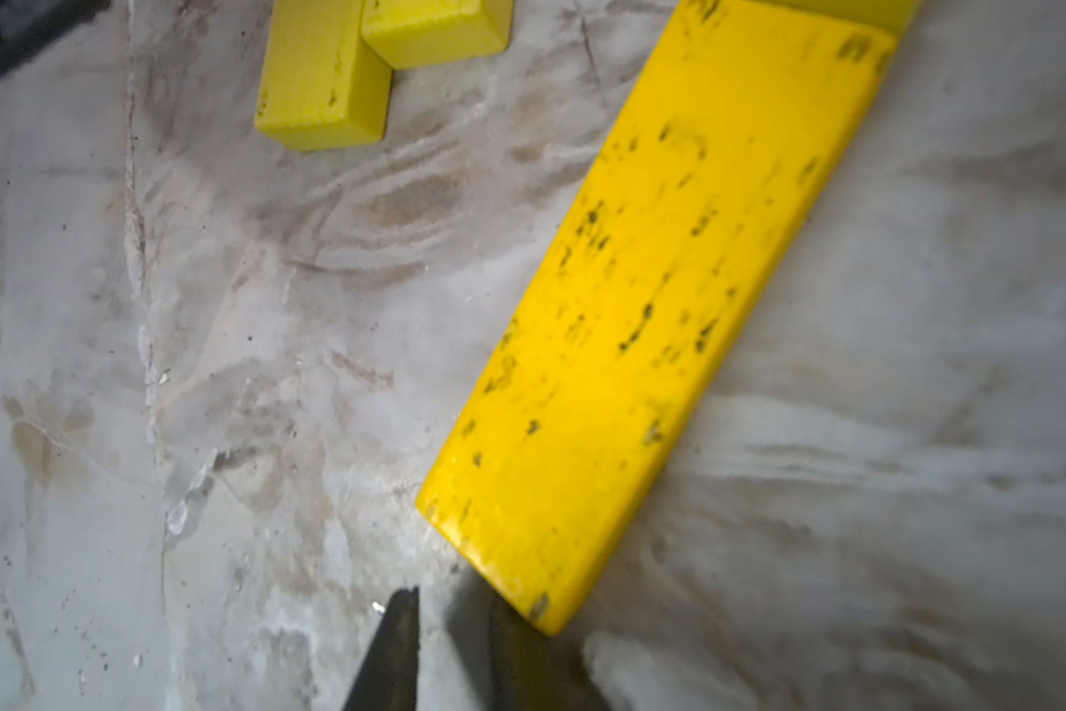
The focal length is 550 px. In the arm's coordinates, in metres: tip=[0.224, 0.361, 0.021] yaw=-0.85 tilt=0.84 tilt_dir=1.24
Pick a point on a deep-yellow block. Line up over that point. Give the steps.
Deep-yellow block: at (659, 310)
Spot straight below the gripper: (476, 610)
Error right in the picture ≈ 0.038 m
Error up in the picture ≈ 0.045 m
Picture right, in the arm's axes = (cos(yaw), sin(yaw)) = (cos(-0.85), sin(-0.85)) = (0.660, -0.751)
Picture up, in the arm's axes = (-sin(yaw), cos(yaw)) = (0.751, 0.660)
Move = error right × picture right + error up × picture up = 0.038 × (0.660, -0.751) + 0.045 × (0.751, 0.660) = (0.059, 0.001) m
Goal = tip + move = (0.224, 0.361) + (0.059, 0.001) = (0.283, 0.362) m
Length of the move = √(0.059² + 0.001²) = 0.059 m
Lined up before the move (within 0.02 m)? 0.059 ≥ 0.02, so no
